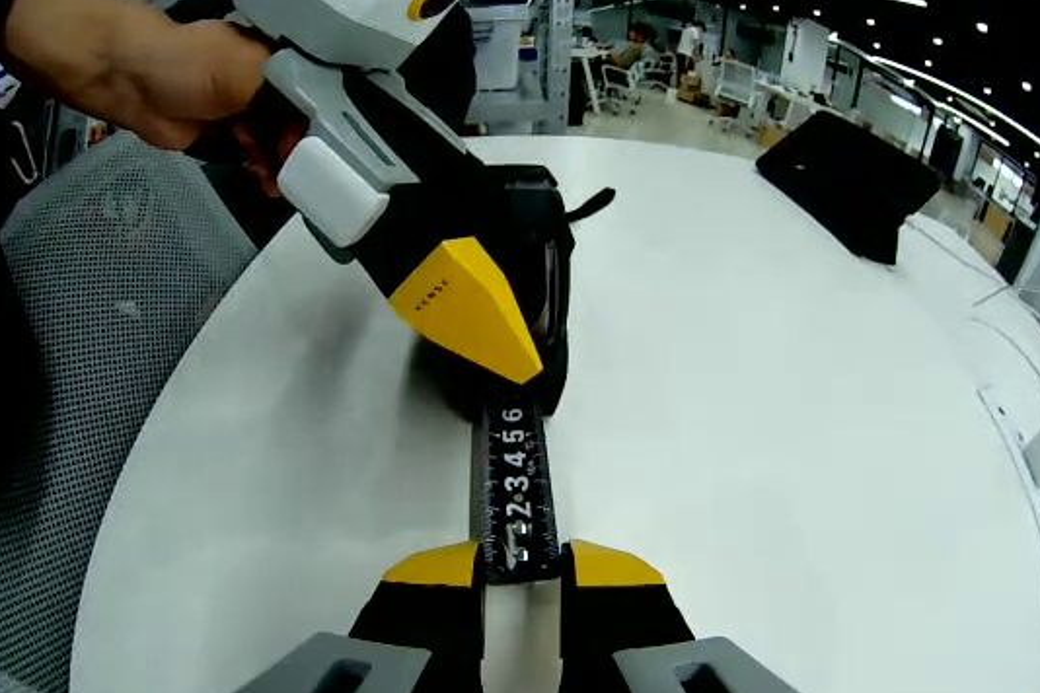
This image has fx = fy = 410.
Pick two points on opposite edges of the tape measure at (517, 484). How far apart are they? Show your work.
True size ~ 2.2 cm
Opposite edges: (480, 489), (550, 480)
Apparent size = sqrt((550 - 480)**2 + (489 - 480)**2) = 71 px
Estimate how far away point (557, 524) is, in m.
0.139
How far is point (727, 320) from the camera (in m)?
0.226
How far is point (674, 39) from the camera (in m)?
4.233
